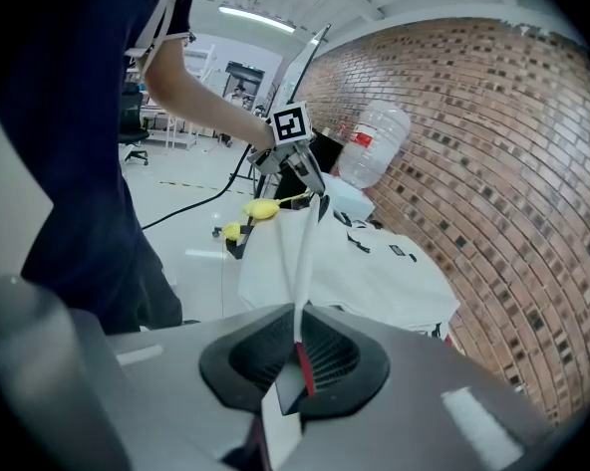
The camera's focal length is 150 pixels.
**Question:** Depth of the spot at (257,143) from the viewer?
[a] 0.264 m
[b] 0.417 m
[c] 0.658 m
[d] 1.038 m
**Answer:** a

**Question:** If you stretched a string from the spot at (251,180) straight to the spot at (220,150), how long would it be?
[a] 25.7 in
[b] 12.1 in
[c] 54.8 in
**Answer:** c

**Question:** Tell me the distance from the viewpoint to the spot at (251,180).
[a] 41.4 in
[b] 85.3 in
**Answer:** b

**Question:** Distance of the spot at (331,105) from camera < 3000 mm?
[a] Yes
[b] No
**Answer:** a

